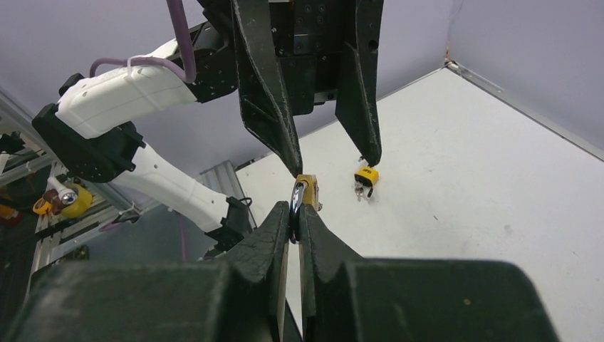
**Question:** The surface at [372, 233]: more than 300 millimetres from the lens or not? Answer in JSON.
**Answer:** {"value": true}

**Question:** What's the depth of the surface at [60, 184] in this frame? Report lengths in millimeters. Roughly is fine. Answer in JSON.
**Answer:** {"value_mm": 869}

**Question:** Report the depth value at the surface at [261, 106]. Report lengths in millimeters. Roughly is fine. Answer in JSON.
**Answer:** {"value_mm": 224}

